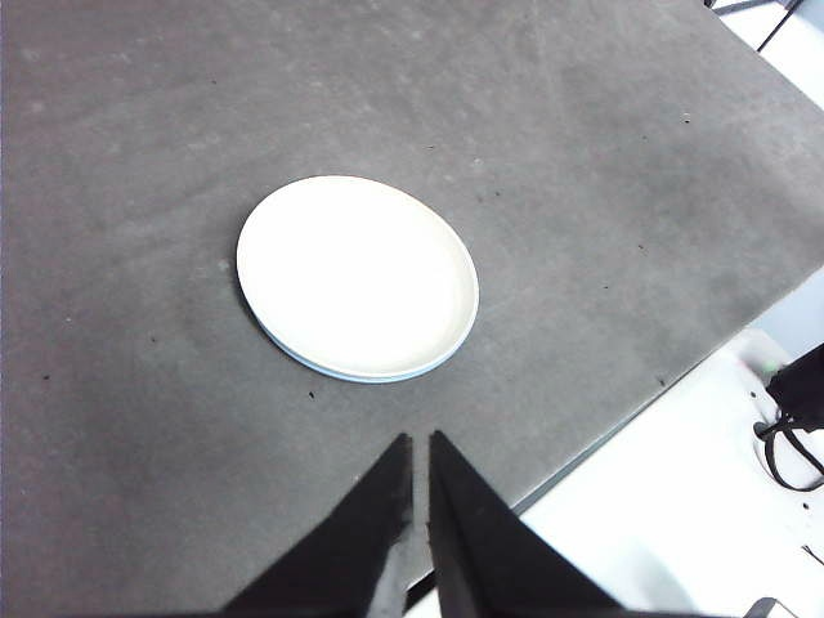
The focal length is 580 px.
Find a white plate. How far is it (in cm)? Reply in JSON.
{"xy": [358, 280], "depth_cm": 50.4}
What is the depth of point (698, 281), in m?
0.623
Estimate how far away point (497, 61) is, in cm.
73.6
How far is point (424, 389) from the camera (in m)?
0.476
